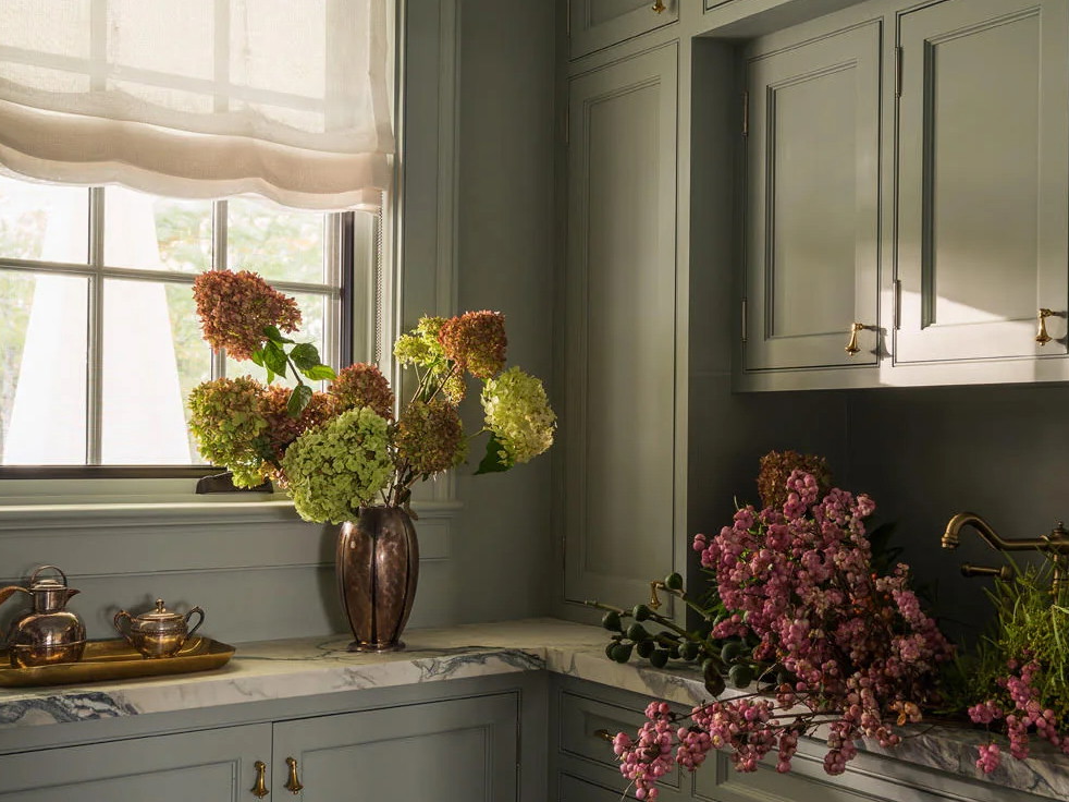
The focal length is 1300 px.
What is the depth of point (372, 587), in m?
2.54
